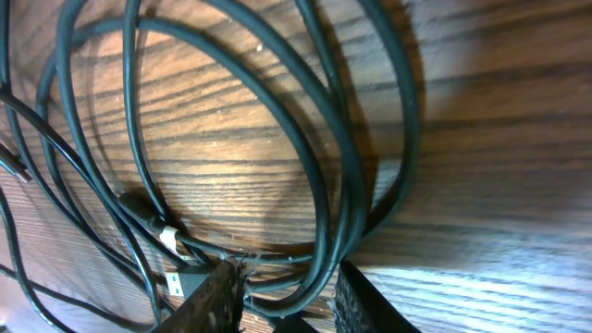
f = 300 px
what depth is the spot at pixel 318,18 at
roughly 6.9cm
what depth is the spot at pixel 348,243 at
roughly 9.1cm
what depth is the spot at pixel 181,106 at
roughly 10.2cm
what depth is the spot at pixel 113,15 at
roughly 9.7cm
